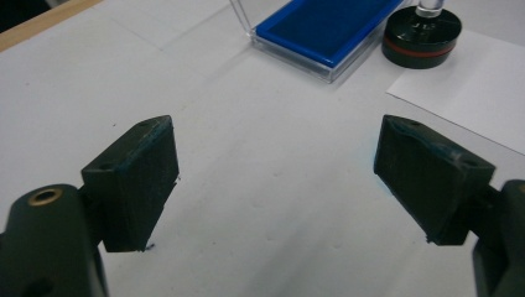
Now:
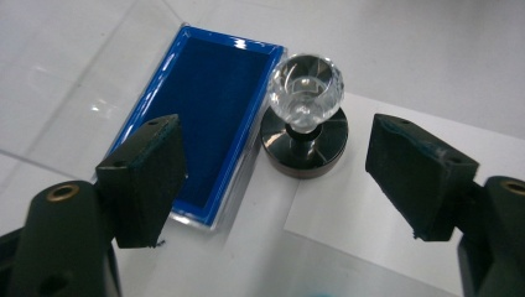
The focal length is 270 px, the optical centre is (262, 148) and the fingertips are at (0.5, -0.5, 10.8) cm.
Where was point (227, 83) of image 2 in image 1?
out of view
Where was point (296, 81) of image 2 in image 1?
out of view
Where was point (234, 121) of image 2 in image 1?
[369, 14]
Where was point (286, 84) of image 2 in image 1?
out of view
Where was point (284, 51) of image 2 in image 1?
out of view
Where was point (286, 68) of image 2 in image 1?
out of view
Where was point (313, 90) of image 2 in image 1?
out of view
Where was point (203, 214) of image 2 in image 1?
[330, 59]
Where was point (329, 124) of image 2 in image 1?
[446, 22]
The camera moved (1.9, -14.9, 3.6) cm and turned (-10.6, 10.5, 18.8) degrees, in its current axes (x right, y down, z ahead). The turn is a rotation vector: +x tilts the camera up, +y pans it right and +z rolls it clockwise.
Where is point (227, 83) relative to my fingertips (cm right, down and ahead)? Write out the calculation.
Same point in image 1: out of view, so can't triangulate
Estimated depth ≈ 18.7 cm
Right of the camera = (x − centre x) × depth ÷ focal length = (227 − 262) × 18.7 ÷ 270 = -2.4 cm
Down from the camera = (y − centre y) × depth ÷ focal length = (83 − 148) × 18.7 ÷ 270 = -4.5 cm
From the fingertips = (right, down, depth) − fingertips = (-2.4, -4.5, 18.7) − (0.5, -0.5, 10.8) = (-2.9, -4.0, 7.9) cm
Between the fingers? no
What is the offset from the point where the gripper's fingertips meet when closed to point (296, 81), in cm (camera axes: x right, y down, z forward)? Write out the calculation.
Same point in image 1: out of view, so can't triangulate
Estimated depth ≈ 12.2 cm
Right of the camera = (x − centre x) × depth ÷ focal length = (296 − 262) × 12.2 ÷ 270 = 1.5 cm
Down from the camera = (y − centre y) × depth ÷ focal length = (81 − 148) × 12.2 ÷ 270 = -3.0 cm
From the fingertips = (right, down, depth) − fingertips = (1.5, -3.0, 12.2) − (0.5, -0.5, 10.8) = (1.0, -2.5, 1.4) cm
Between the fingers? no
